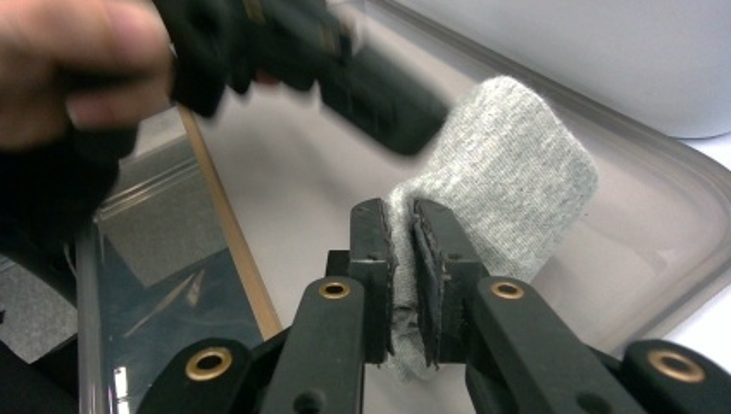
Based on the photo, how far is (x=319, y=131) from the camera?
0.675 feet

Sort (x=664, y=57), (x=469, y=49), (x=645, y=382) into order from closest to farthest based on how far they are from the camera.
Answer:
(x=645, y=382)
(x=664, y=57)
(x=469, y=49)

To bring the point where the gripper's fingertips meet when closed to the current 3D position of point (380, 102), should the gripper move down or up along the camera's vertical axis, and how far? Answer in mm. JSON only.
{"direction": "up", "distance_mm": 39}

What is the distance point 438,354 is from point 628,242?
10.1 centimetres

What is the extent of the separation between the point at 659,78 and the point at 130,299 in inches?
9.11

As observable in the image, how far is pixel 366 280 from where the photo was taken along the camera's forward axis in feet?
0.234

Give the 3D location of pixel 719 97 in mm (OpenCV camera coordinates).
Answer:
(130, -40, 136)

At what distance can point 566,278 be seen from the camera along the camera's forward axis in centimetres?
12.8

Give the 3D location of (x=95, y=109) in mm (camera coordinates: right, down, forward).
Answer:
(-86, -31, 119)

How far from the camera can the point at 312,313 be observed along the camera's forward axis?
0.061 meters

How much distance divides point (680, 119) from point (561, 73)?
0.178ft

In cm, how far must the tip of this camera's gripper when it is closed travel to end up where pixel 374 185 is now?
6.3

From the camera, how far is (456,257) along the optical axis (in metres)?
0.069

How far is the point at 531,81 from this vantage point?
0.193m

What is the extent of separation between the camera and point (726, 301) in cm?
11.5

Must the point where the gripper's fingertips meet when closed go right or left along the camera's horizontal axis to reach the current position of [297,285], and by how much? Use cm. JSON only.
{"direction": "left", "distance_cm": 3.5}

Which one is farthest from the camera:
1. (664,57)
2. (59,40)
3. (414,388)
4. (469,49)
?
(469,49)

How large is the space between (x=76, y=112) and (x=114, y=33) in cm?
4.7

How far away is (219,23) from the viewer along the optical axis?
9.1 centimetres

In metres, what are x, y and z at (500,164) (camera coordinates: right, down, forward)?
(0.032, -0.010, 0.088)

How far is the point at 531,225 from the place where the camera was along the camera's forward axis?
8.9cm

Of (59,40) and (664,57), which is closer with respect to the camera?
(59,40)

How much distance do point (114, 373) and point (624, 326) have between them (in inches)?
6.88

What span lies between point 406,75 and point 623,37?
9.6 centimetres

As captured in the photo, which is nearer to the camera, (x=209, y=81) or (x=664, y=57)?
(x=209, y=81)

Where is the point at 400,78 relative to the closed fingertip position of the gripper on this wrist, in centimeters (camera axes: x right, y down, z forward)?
(0.3, -4.7, 0.5)

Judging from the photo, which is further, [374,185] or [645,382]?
[374,185]
